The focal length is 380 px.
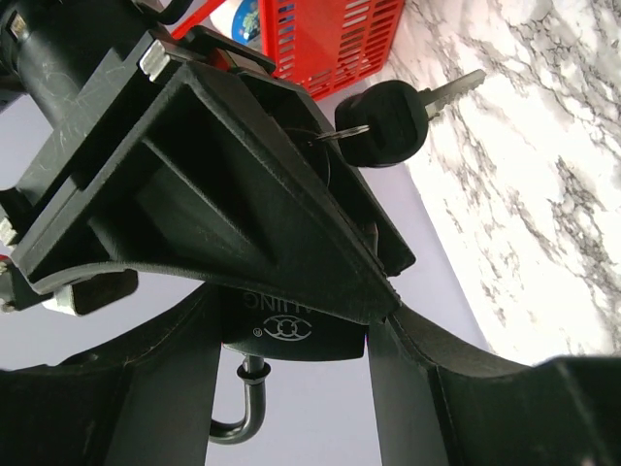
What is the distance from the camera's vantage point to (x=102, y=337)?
0.642 metres

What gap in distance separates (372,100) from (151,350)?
0.104m

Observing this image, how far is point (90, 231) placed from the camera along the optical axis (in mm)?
120

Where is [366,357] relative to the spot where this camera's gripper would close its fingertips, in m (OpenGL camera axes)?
(0.101, -0.194, -0.524)

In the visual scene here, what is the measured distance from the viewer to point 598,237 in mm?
398

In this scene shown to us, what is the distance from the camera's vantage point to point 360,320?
0.103 m

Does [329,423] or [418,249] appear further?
[418,249]

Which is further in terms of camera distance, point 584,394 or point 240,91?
point 240,91

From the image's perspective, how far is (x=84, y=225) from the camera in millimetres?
116

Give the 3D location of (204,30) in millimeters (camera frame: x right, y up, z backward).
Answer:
(-32, 60, -110)

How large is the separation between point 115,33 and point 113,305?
24.63 inches

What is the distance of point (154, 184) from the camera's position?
4.44 inches

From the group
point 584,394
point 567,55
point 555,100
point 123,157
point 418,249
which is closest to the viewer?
point 584,394

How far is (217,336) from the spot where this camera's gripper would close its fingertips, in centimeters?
3.7

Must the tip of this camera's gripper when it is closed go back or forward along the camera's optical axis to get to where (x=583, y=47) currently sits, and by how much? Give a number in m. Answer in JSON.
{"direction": "forward", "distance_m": 0.192}

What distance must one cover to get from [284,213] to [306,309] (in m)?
0.039

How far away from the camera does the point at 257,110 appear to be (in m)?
0.101

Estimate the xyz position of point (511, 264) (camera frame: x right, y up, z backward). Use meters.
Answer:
(0.289, -0.039, -0.548)

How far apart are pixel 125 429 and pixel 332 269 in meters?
0.057

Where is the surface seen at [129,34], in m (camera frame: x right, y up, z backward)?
(-0.063, 0.069, -0.128)

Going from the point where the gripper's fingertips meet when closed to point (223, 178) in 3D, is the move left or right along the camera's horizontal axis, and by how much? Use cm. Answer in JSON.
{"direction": "left", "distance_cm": 1.8}

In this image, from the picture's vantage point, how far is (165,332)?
3.56 inches

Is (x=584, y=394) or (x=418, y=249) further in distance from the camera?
(x=418, y=249)

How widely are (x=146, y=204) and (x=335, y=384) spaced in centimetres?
61.1

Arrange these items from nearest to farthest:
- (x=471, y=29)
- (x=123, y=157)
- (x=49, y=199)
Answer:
(x=123, y=157), (x=49, y=199), (x=471, y=29)

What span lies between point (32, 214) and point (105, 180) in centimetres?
4.1

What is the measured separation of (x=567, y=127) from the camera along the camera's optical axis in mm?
386
